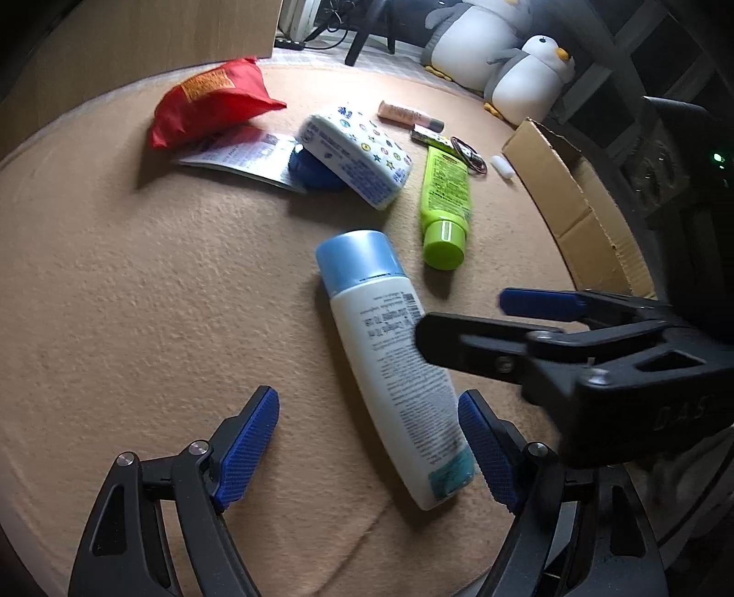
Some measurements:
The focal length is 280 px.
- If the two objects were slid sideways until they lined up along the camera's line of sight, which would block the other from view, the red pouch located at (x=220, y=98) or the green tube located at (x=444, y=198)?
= the red pouch
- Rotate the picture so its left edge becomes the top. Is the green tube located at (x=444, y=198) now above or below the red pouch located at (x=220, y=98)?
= below
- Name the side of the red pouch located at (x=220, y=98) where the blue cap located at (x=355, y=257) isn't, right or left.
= left
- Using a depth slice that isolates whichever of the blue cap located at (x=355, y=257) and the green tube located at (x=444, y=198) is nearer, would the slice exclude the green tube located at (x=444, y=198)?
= yes
